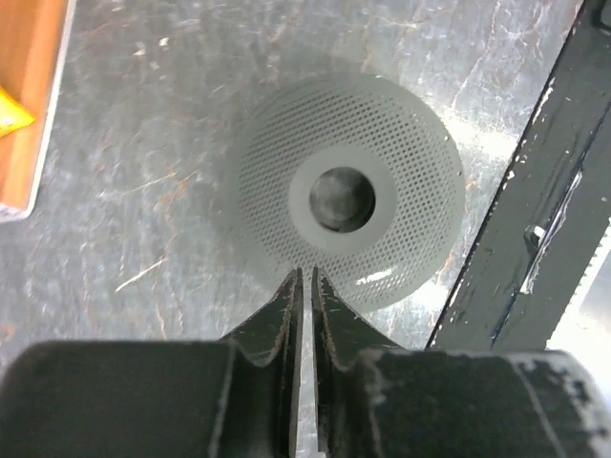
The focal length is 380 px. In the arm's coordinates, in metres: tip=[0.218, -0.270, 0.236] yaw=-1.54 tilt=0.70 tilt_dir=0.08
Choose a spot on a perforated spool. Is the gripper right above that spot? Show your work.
Perforated spool: at (359, 123)
Spot straight below the gripper: (316, 220)
Error right in the image ≈ 0.034 m
Error up in the image ≈ 0.077 m
Image right, in the arm's axes = (cos(yaw), sin(yaw)) = (cos(-1.54), sin(-1.54)) = (0.031, -1.000)
Image up, in the arm's axes = (-sin(yaw), cos(yaw)) = (1.000, 0.031)
Move = error right × image right + error up × image up = 0.034 × (0.031, -1.000) + 0.077 × (1.000, 0.031) = (0.078, -0.032) m
New position = tip + move = (0.218, -0.270) + (0.078, -0.032) = (0.296, -0.302) m
Length of the move = √(0.078² + (-0.032)²) = 0.084 m
Lined up (within 0.02 m)? 0.084 ≥ 0.02, so no
